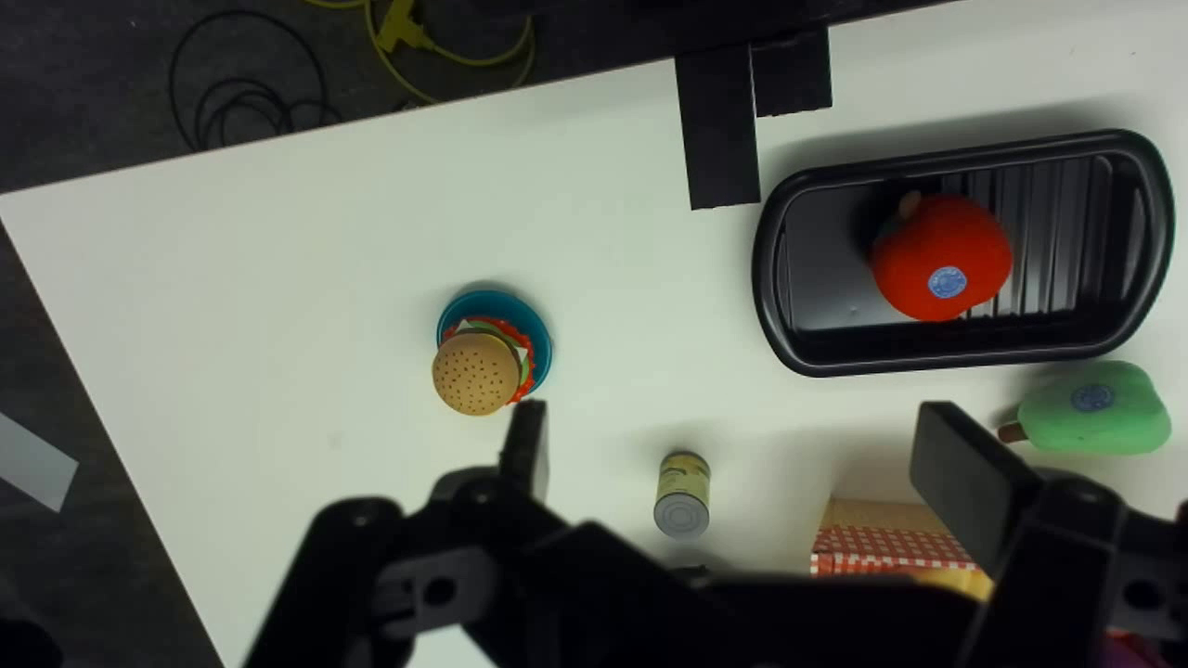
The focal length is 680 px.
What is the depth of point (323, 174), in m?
0.541
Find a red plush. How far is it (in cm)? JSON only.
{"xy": [942, 258], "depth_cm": 41.3}
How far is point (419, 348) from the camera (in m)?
0.586
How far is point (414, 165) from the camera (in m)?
0.525
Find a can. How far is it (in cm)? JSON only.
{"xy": [682, 490], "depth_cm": 52.7}
